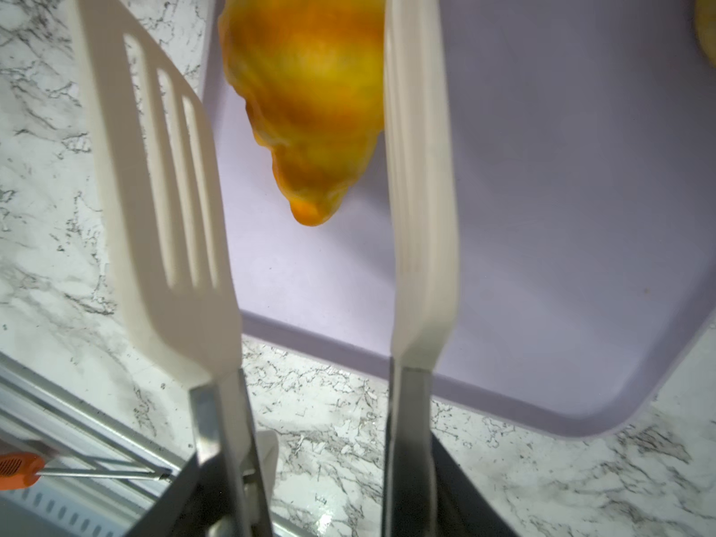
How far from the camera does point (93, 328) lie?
18.3 cm

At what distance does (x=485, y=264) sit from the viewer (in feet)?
0.560

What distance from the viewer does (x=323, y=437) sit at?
0.212 metres

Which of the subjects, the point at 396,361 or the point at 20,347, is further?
the point at 20,347

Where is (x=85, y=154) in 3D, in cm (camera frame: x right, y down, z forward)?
(-15.2, -6.0, 14.9)

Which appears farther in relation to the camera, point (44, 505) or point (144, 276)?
point (44, 505)

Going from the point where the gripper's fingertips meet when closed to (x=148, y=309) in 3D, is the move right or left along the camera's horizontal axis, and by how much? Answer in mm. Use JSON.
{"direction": "left", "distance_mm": 29}

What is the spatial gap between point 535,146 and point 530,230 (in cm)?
3.9

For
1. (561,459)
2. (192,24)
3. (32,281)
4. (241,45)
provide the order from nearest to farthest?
(241,45), (192,24), (32,281), (561,459)

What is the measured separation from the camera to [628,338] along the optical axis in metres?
0.186

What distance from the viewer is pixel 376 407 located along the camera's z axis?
0.670 ft

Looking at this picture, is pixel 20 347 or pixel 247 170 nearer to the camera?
pixel 247 170

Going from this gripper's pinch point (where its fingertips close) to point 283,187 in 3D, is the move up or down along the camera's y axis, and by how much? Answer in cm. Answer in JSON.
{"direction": "up", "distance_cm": 7.9}

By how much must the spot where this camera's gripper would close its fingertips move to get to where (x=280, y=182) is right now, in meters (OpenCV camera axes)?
(-0.020, -0.081, 0.025)

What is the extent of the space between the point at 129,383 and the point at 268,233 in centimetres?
14.9

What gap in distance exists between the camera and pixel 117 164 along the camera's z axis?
5.4cm

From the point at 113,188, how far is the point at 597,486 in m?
0.307

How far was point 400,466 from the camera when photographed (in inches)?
2.61

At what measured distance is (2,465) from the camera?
197 millimetres

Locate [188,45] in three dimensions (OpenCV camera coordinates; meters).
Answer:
(-0.083, -0.103, 0.135)

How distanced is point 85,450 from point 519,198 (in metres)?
0.342

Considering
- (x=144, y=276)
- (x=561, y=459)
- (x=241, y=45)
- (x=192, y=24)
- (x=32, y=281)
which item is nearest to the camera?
(x=144, y=276)

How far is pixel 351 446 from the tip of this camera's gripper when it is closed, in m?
0.138

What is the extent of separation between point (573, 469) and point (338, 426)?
157 mm

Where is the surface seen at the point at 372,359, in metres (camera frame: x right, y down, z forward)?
(0.007, 0.051, 0.185)

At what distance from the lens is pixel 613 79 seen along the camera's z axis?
14.4 cm
